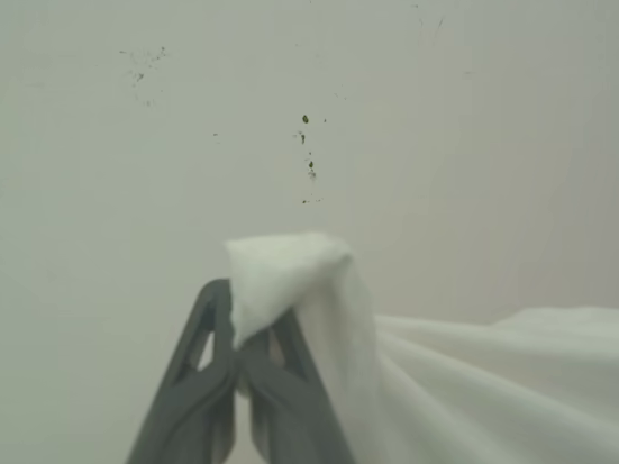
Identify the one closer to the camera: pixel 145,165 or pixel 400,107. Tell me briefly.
Pretty sure it's pixel 145,165.
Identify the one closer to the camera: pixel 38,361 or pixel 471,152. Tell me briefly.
Pretty sure it's pixel 38,361.
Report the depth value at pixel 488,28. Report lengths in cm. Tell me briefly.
Roughly 45.9 cm.
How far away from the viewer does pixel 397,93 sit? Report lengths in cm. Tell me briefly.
It's roughly 44.4 cm from the lens.
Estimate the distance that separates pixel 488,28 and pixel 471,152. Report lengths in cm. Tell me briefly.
Around 10.1 cm.
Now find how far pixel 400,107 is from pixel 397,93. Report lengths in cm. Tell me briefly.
That's roughly 1.1 cm.
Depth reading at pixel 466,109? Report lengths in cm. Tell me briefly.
I'd say 45.3 cm.
